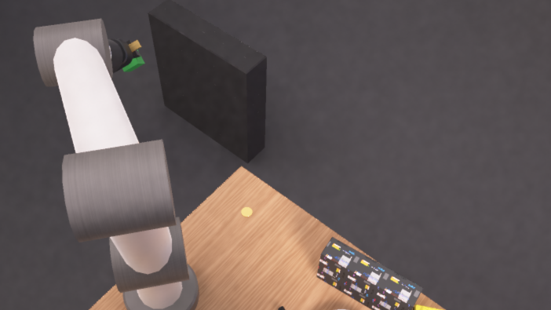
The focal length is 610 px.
Question: Which one is less deep in the scene, the spot at pixel (273, 278) or the spot at pixel (118, 80)?
Answer: spot at pixel (273, 278)

Question: From the camera, how far is the box @ (368, 282) (m)? Just the number.
Answer: 1.02

Question: Tell which is farther away: the spot at pixel (125, 69) or the spot at pixel (314, 197).
Answer: spot at pixel (314, 197)

Question: ok so the spot at pixel (371, 249) and the spot at pixel (195, 296), which one is further away from the camera in this shot
Answer: spot at pixel (371, 249)

Question: What's the distance between the box @ (368, 282) and the spot at pixel (273, 278) (m)? Just the number.
Answer: 0.19

Question: So how far away from us is the spot at pixel (374, 252) in this picture (m)? Just the number.
Answer: 2.19

Question: How far from the spot at pixel (118, 80) is the spot at pixel (374, 252) (m)? Just the number.
Answer: 1.33

